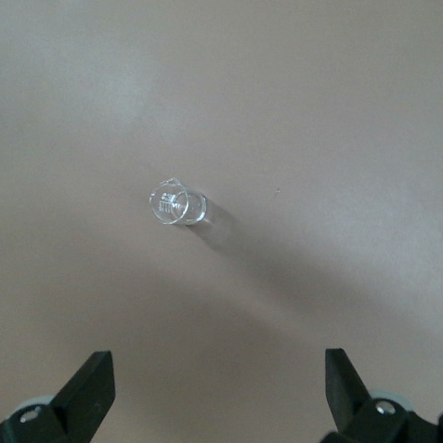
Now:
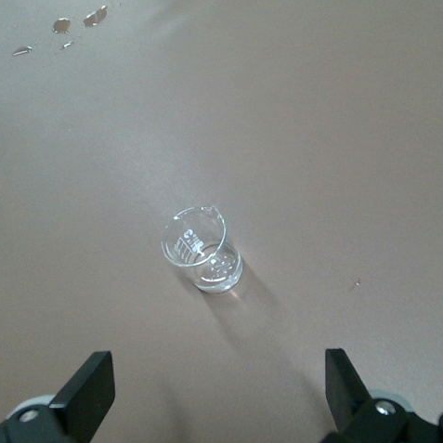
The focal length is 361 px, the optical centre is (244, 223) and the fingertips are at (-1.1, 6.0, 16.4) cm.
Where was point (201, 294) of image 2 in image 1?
[187, 227]
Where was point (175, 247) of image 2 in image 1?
[159, 208]
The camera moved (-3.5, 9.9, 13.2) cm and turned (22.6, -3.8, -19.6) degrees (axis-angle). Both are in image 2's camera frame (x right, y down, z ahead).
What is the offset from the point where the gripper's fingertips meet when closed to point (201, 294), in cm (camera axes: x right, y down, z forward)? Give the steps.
Match in image 1: (187, 227)
Lens distortion: small
Without the rotation = (187, 227) rotated by (-22.6, 3.8, 19.6) degrees = (184, 357)
Parallax in y = 357 − 294 = 63 px
Pixels from centre = 357 − 223 = 134 px
Depth = (focal length × move down − pixels from centre × move ahead) ÷ parallax = (361 × 9.9 − 134 × 13.2) ÷ 63 = (3573.9 − 1768.8) ÷ 63 = 1805.1 ÷ 63 = 28.7 cm
Right of the camera = (x − centre x) × depth ÷ focal length = (201 − 244) × 28.7 ÷ 361 = -3.4 cm
Down from the camera = (y − centre y) × depth ÷ focal length = (294 − 223) × 28.7 ÷ 361 = 5.6 cm
Offset = (right, down, depth) − fingertips = (-3.4, 5.6, 28.7) − (-1.1, 6.0, 16.4) = (-2.3, -0.4, 12.3) cm
Between the fingers? no
